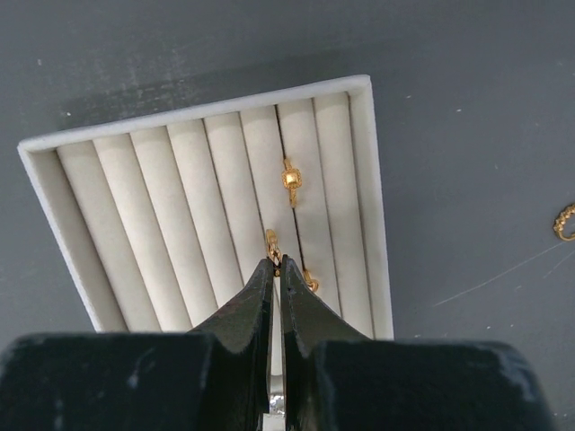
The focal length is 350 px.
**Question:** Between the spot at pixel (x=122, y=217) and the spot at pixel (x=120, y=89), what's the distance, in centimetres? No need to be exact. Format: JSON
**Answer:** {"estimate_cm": 6}

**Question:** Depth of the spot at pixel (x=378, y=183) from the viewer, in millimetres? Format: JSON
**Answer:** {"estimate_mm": 150}

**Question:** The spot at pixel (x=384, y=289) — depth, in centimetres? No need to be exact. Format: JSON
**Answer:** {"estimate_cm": 17}

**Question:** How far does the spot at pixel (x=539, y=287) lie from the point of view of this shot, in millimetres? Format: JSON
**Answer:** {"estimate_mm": 218}

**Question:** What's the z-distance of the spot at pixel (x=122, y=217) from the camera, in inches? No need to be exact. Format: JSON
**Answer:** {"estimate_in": 6}

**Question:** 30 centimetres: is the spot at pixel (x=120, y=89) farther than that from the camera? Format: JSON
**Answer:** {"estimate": false}

